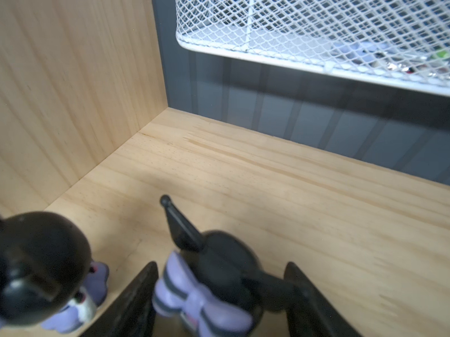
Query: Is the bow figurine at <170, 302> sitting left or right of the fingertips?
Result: left
